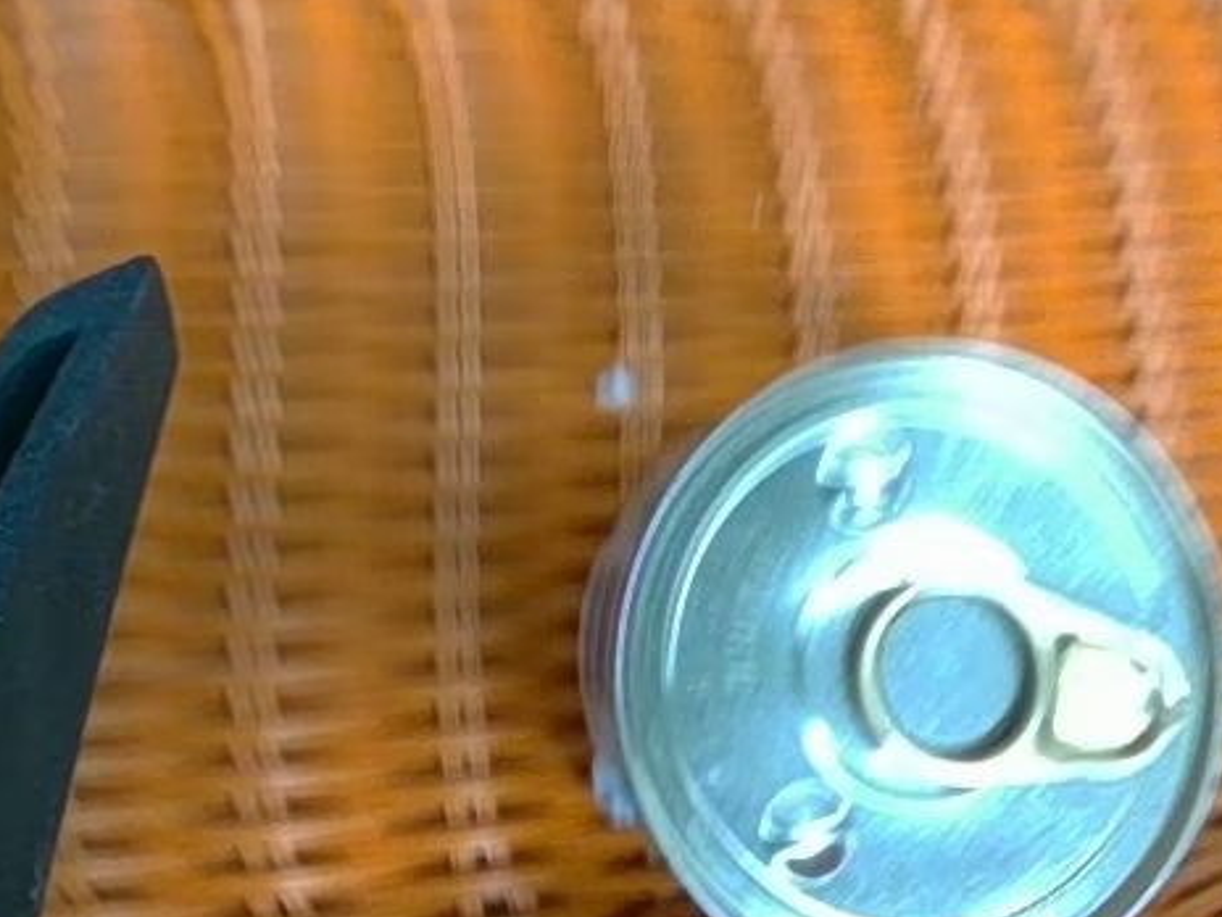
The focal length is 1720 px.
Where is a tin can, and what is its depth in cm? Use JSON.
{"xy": [909, 604], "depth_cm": 17.7}
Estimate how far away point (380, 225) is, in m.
0.211
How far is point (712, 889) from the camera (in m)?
0.172
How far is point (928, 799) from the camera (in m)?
0.176
